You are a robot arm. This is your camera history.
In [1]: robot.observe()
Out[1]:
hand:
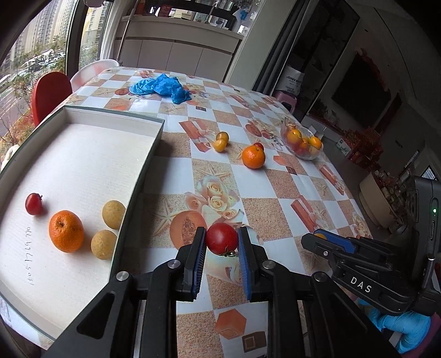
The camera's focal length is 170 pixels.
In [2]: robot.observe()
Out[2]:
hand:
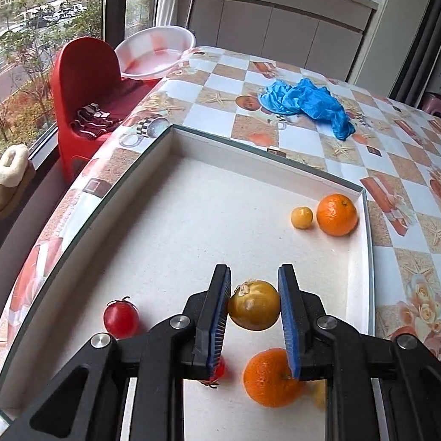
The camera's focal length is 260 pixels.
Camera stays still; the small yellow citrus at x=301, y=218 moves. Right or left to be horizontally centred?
Left.
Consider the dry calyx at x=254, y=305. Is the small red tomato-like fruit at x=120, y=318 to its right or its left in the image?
Left.
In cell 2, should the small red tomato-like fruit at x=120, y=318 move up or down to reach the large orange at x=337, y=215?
Up.
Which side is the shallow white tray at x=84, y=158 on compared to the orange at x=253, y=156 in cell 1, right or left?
Left.
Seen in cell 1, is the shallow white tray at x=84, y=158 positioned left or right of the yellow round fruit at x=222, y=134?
Left.
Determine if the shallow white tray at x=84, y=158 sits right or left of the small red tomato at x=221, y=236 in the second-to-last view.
Left.
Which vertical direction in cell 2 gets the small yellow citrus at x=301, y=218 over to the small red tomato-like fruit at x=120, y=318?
Down.
